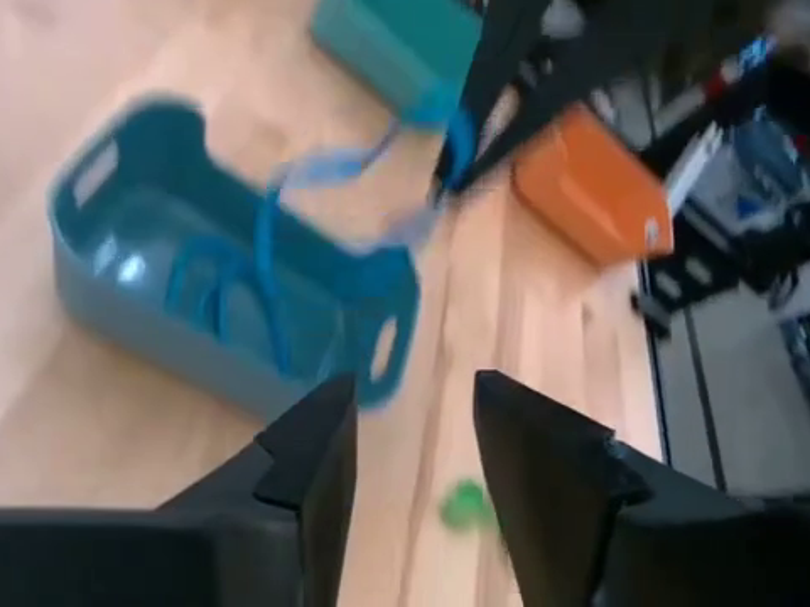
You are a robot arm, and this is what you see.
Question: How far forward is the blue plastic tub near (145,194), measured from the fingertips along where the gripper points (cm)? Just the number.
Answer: 17.6

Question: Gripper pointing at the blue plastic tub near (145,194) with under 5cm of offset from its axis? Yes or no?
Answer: no

